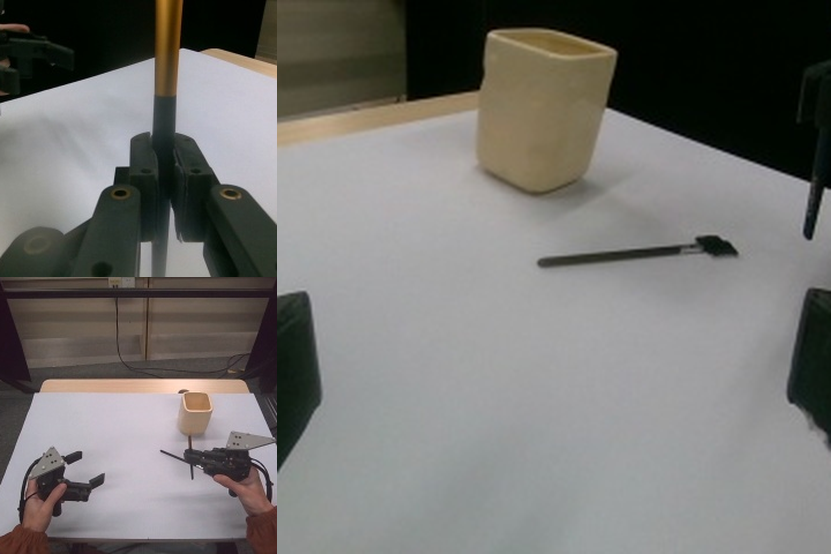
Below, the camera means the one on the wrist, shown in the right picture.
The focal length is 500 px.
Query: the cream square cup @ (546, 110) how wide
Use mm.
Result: Width-wise, the cream square cup @ (546, 110) comes in at 97 millimeters.
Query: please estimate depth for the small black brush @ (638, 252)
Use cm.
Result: The depth of the small black brush @ (638, 252) is 35.3 centimeters.
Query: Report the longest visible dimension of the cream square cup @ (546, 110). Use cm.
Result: The longest measurement of the cream square cup @ (546, 110) is around 13.9 centimeters.
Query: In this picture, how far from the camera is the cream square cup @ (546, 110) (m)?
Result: From where the picture was taken, the cream square cup @ (546, 110) is about 0.364 meters away.
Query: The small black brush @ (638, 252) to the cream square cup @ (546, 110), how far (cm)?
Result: The segment joining the small black brush @ (638, 252) and the cream square cup @ (546, 110) has a length of 12.3 centimeters.
